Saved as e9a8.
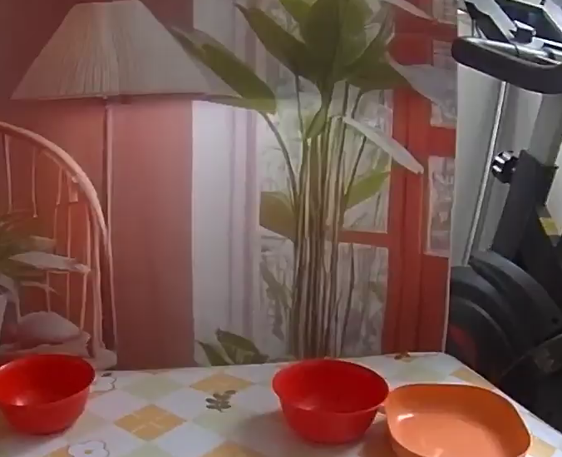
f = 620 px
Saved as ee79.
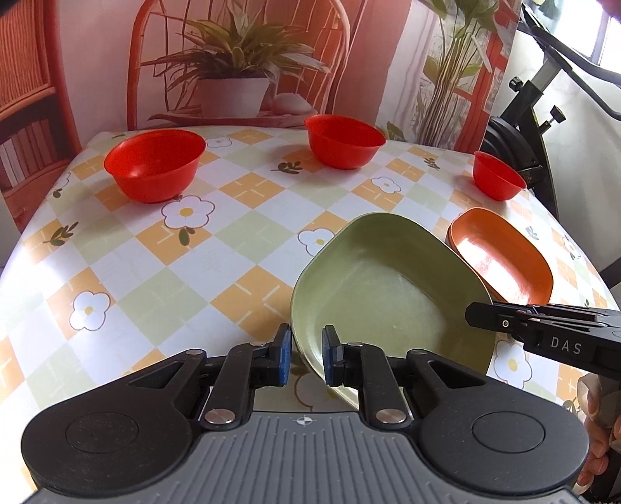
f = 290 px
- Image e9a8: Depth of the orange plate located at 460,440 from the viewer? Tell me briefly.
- It's roughly 60.4 cm from the lens.
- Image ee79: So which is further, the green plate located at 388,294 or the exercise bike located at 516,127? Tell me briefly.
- The exercise bike is more distant.
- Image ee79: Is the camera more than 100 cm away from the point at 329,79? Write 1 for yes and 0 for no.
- 0
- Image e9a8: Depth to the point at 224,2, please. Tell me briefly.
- Approximately 77.9 cm.
